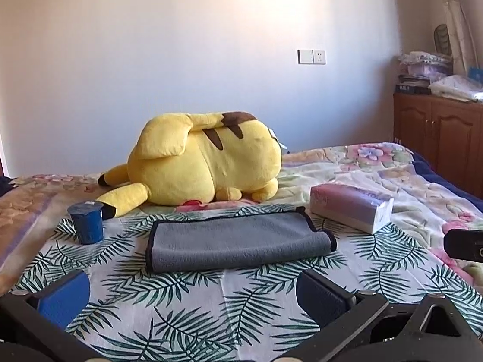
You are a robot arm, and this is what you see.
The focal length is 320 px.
### Were the tissue pack exchanged with an item placed at the very middle of the picture, in which direction, right or left, would the item be carried?
right

### If someone assumed the tissue pack was exactly as large as the yellow plush toy, would they underestimate or overestimate the size of the tissue pack?
overestimate

### After a horizontal flip of the image, would the yellow plush toy sit on the right side of the tissue pack?
yes

### Is it a mistake to think the yellow plush toy is smaller in real life than the tissue pack?
yes

